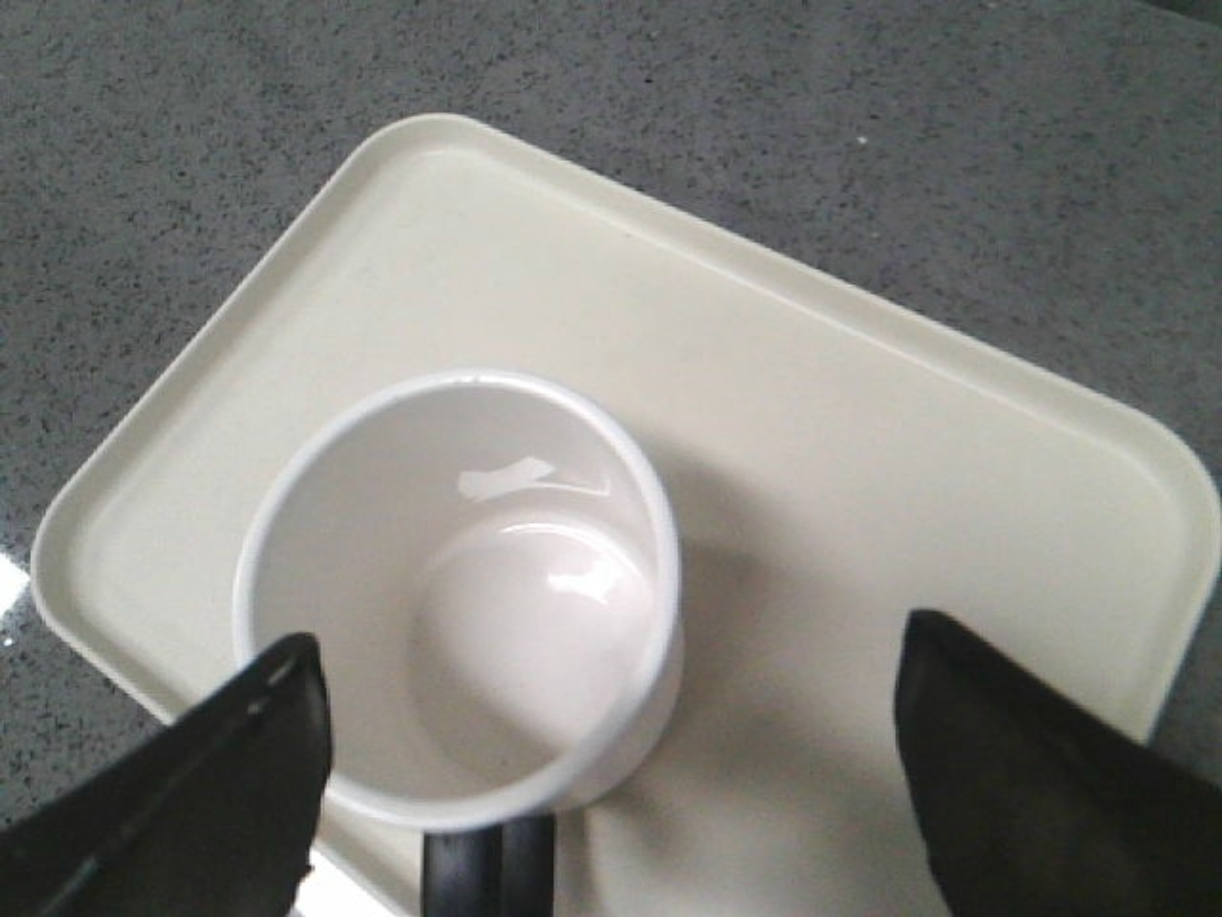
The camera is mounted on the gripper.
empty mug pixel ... x=461, y=595
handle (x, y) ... x=491, y=874
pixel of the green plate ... no green plate in view
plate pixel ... x=898, y=461
